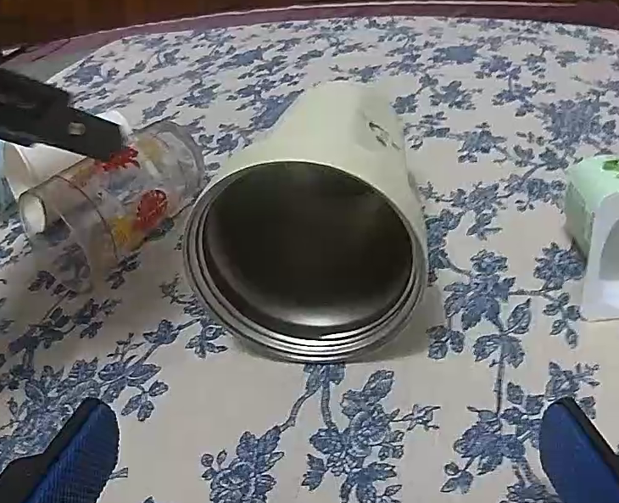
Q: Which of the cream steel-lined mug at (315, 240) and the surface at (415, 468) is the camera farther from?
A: The cream steel-lined mug at (315, 240)
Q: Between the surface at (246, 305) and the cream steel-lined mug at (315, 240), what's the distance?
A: Approximately 1.6 inches
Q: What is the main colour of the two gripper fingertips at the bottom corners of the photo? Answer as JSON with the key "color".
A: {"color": "blue"}
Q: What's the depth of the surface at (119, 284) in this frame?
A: Approximately 10.9 inches
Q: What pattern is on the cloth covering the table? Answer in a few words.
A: blue flowers and leaves
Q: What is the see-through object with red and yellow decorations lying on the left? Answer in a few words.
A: a clear drinking cup
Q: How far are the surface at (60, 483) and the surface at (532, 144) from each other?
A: Approximately 13.0 inches
